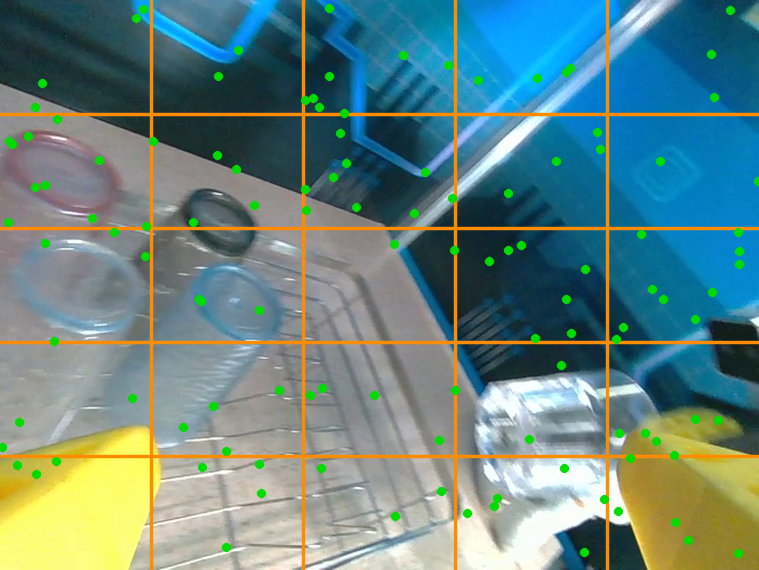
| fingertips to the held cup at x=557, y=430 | 8.5 inches. |
